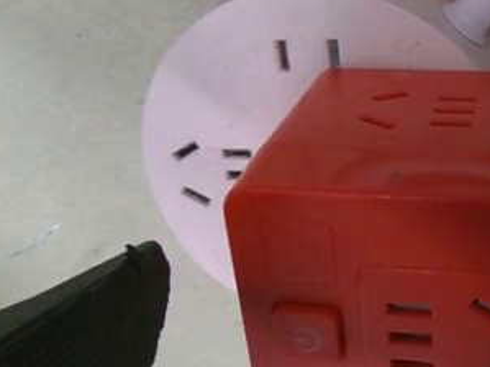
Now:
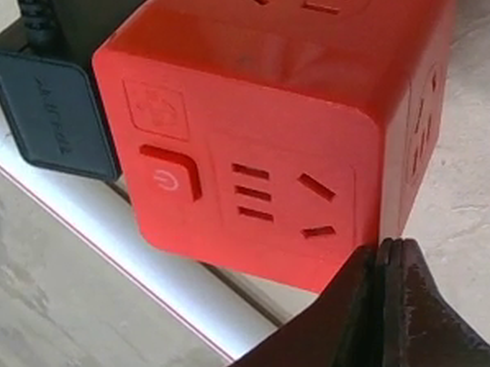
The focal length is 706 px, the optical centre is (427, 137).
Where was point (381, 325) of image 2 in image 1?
on the gripper
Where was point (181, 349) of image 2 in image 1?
out of view
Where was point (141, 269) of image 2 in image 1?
out of view
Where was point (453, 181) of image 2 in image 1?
hidden
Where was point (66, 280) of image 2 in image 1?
out of view
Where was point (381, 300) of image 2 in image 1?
on the gripper
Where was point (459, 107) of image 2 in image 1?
hidden
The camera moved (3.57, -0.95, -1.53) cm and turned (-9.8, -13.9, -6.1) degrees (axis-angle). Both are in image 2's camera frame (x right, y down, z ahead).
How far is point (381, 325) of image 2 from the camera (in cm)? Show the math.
In image 1: it moves with the camera, so can't triangulate
Depth by eye: about 11.4 cm
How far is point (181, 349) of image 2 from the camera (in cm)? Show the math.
In image 1: out of view, so can't triangulate
Depth by eye: about 40.0 cm
